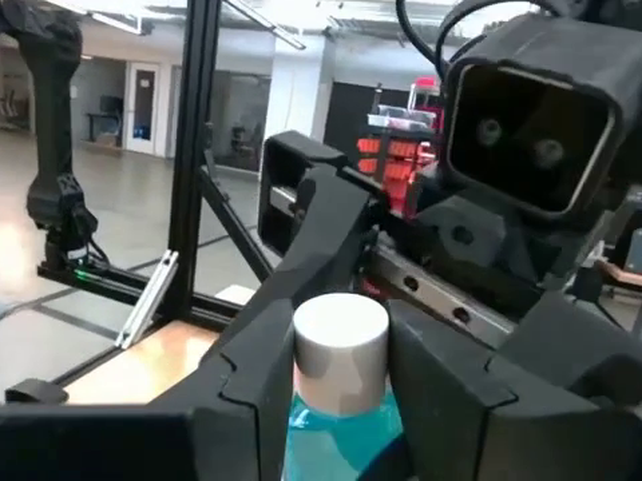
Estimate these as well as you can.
the blue white-capped tube at (x=337, y=360) camera range ... 9 centimeters
3D dist point (x=122, y=237) to the blue white-capped tube at (x=337, y=360) ... 370 centimeters
straight-line distance point (x=360, y=76) to point (x=328, y=52) ... 48 centimeters
depth reading for point (x=360, y=76) ... 519 centimeters
farther-by point (x=384, y=167) vs point (x=284, y=203) ... 235 centimeters
point (x=328, y=52) range from camera ... 518 centimeters
distance camera to point (x=122, y=237) ... 342 centimeters
point (x=432, y=223)/point (x=189, y=428) farther from lens ... point (x=432, y=223)
